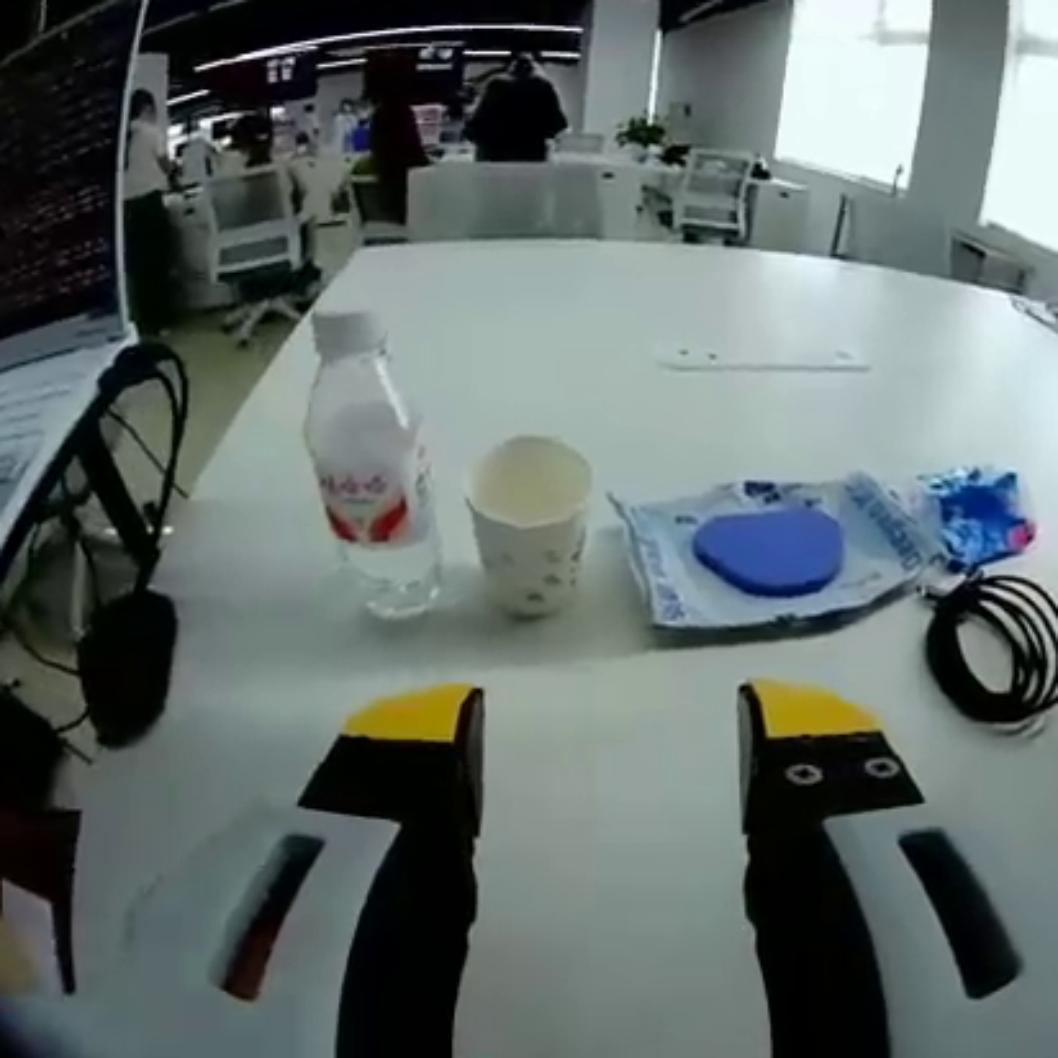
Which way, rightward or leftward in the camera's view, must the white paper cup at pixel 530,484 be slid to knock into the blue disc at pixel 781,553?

rightward

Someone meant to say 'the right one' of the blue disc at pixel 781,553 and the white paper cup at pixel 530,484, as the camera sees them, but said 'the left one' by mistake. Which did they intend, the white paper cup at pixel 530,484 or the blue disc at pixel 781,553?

the blue disc

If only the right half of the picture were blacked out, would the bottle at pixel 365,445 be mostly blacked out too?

no

